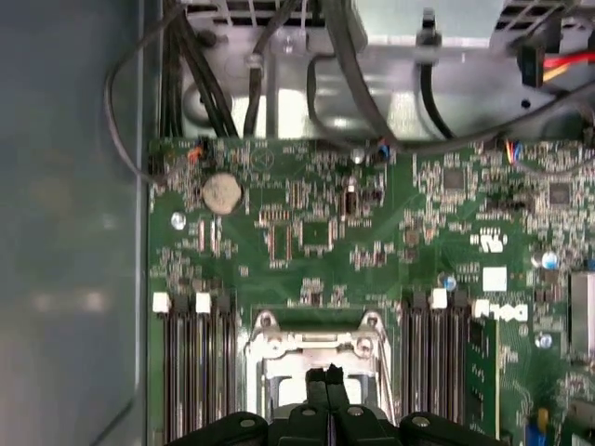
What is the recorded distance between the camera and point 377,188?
0.195 m

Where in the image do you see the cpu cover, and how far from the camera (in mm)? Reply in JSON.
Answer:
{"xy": [311, 347], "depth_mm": 188}

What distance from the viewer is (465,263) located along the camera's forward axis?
0.196 meters

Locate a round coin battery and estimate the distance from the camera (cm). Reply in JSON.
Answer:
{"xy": [221, 192], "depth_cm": 18.8}

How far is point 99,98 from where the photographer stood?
150 mm

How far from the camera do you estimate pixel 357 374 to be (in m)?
0.190

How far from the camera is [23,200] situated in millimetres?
106

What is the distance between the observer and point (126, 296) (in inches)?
6.94

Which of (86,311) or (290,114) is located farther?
(290,114)

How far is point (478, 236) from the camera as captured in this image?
0.196m

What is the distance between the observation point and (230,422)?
0.096 m

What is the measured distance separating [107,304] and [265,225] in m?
0.082

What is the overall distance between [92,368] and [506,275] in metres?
0.203

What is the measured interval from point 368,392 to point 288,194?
0.368 ft

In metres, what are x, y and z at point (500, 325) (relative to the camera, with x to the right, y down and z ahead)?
(0.110, 0.052, 0.196)

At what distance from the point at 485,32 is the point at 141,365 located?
8.06 inches

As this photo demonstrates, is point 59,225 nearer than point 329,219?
Yes

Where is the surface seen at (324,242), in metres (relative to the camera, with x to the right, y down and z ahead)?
(0.015, 0.008, 0.195)

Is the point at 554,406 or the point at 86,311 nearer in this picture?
the point at 86,311
